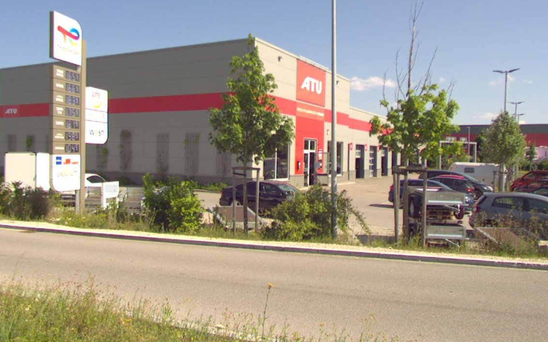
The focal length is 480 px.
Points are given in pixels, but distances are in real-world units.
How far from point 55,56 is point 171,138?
56.6 ft

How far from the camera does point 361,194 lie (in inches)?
1284

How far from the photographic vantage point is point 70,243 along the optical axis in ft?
32.9

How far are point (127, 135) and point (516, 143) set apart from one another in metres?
24.1

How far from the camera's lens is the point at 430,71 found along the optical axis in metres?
11.1

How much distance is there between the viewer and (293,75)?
110 feet

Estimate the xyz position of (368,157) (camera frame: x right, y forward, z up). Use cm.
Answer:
(1028, 5387, 145)

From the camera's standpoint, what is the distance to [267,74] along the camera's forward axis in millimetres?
14010

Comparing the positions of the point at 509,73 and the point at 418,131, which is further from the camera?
the point at 509,73

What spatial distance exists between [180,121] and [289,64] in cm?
830

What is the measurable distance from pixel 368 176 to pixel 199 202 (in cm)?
4227

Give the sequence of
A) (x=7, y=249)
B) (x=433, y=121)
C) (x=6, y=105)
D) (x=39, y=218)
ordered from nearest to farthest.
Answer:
(x=7, y=249)
(x=433, y=121)
(x=39, y=218)
(x=6, y=105)

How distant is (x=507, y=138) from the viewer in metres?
27.6

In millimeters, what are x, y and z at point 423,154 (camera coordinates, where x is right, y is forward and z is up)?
(3366, 11190, 351)

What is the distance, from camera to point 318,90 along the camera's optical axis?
37.5 m

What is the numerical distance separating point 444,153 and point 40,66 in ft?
115

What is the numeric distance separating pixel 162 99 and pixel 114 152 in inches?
219

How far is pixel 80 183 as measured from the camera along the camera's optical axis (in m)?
15.5

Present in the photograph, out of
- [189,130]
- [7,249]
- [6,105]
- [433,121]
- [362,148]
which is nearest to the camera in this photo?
[7,249]

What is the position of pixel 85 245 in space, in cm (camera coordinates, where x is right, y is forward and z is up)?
(-387, 976, -149)

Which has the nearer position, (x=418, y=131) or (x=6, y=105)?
(x=418, y=131)

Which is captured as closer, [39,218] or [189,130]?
[39,218]

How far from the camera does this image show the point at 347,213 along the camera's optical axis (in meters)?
12.9
